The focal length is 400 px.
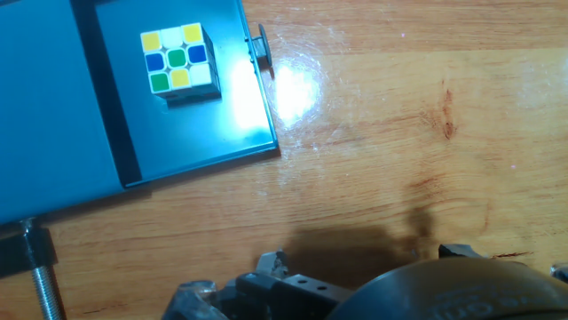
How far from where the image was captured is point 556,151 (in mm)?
426

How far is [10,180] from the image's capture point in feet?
1.149

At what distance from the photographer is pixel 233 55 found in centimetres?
42.1

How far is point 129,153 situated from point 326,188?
0.203 meters

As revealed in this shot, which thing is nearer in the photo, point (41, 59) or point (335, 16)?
point (41, 59)

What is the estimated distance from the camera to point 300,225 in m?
0.429

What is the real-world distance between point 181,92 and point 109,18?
124mm

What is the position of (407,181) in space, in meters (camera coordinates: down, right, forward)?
(0.020, 0.125, 0.427)

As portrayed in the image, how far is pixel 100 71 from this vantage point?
0.378 m

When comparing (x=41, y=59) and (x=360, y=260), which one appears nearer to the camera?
(x=41, y=59)

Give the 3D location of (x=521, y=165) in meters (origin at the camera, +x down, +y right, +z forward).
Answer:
(0.003, 0.245, 0.427)

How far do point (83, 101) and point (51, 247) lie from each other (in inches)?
6.88

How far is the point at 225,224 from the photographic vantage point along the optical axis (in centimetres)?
42.9

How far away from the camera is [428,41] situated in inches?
16.65

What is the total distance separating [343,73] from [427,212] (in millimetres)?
172

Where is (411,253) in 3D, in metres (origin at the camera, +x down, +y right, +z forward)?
(0.097, 0.129, 0.429)

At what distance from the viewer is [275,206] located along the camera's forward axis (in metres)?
0.428

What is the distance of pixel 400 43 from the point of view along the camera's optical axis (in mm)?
423

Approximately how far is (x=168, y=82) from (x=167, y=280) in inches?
8.26

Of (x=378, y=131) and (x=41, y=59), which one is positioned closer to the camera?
(x=41, y=59)

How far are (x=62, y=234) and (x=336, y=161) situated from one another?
0.301m
